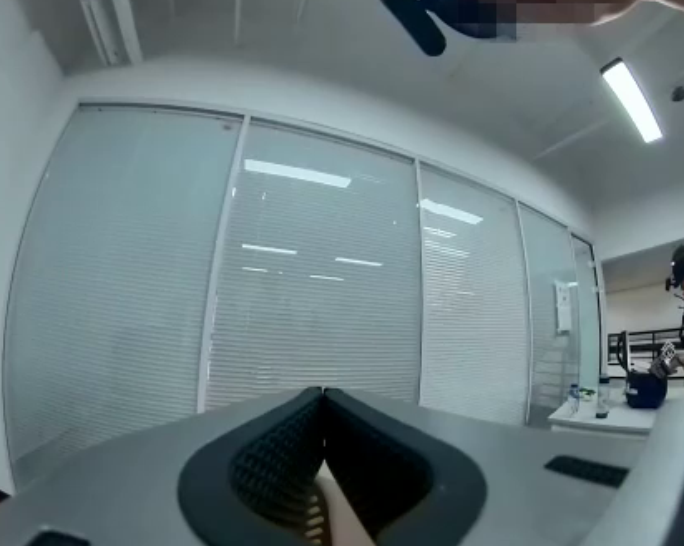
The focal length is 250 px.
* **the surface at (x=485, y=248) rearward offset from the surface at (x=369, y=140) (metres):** 0.26
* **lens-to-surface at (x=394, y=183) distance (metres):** 1.50
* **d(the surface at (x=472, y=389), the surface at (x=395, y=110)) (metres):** 2.02
